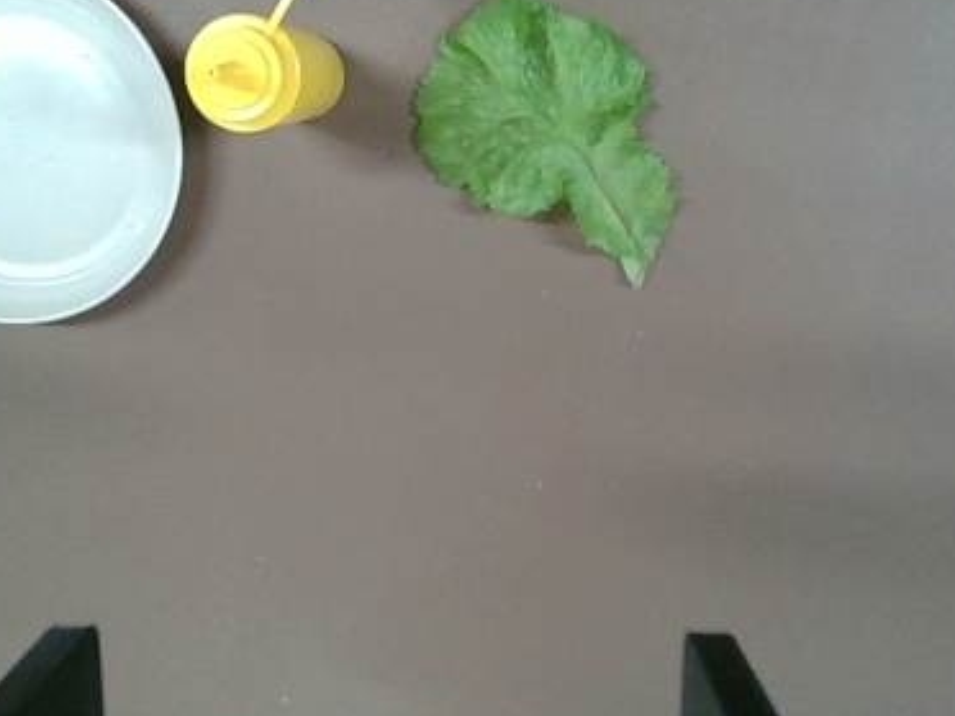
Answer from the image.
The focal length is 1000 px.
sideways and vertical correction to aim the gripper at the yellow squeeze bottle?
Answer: 6.7 cm to the left; 12.0 cm up
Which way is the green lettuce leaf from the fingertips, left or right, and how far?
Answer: 4.8 cm to the right
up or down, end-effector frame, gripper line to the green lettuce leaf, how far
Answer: 12.0 cm up
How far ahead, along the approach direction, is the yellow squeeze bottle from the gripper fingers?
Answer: 24.4 cm
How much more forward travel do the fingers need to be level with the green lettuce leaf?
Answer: 37.6 cm
